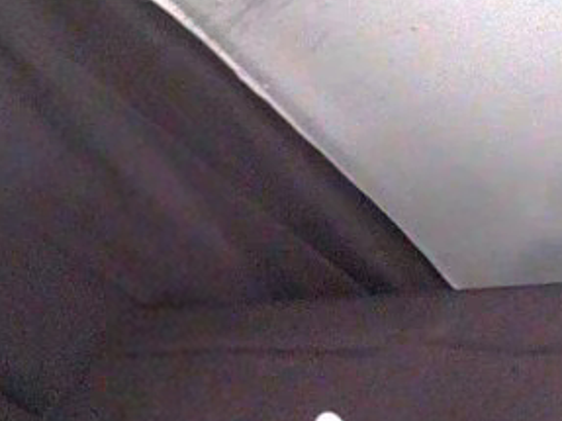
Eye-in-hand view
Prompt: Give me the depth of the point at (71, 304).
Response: That's 97.5 centimeters.

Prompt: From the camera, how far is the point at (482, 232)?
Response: The point at (482, 232) sits about 97.3 centimeters away.

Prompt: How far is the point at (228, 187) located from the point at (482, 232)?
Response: Close to 32.5 centimeters.

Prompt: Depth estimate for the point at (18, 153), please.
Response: Roughly 91.9 centimeters.

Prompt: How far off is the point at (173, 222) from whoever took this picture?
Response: The depth is 99.4 centimeters.

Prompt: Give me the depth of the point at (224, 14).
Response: About 90.1 centimeters.

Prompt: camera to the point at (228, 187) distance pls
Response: Roughly 100.4 centimeters from the viewpoint.

